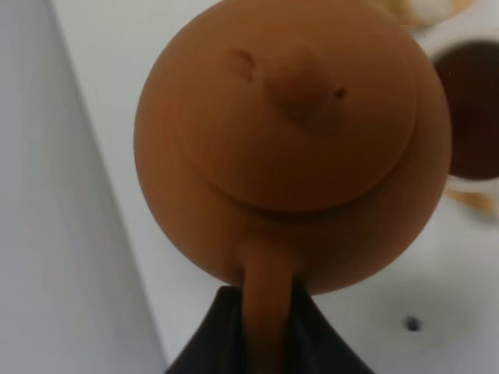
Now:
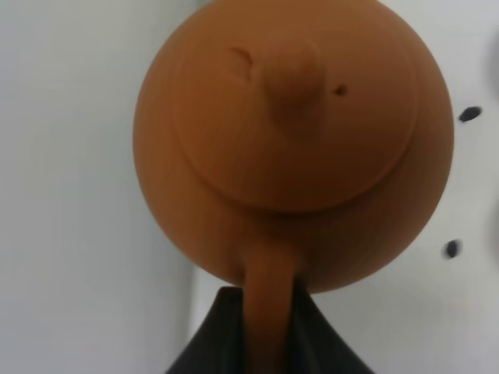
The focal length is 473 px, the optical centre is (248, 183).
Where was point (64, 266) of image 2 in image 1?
out of view
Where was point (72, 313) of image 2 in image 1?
[21, 361]
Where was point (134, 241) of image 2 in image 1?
[65, 267]
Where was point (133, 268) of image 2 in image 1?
[73, 295]
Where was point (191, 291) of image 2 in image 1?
[138, 298]
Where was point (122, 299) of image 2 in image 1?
[71, 330]
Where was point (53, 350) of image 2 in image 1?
out of view
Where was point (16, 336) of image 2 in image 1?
out of view
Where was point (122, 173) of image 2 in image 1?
[28, 203]
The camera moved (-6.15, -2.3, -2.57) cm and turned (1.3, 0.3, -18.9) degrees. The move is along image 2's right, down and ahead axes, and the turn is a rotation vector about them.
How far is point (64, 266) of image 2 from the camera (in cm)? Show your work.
Match in image 1: out of view, so can't triangulate
Depth ≈ 34.8 cm
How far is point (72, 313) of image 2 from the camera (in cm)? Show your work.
Match in image 1: (21, 361)
Lens distortion: small
Corrected for the turn = (21, 361) rotated by (-1.3, -0.3, 18.9) degrees = (-31, 289)
Parallax in x = -31 - 72 = -103 px
Pixels from centre = -31 - 248 = -279 px
Depth = (focal length · move right - pixels from centre · move ahead) / parallax = (473 · (-6.15) - (-279) · (-2.57)) / (-103) = (-2908.95 - 717.03) / (-103) = -3625.98 / (-103) = 35.2 cm
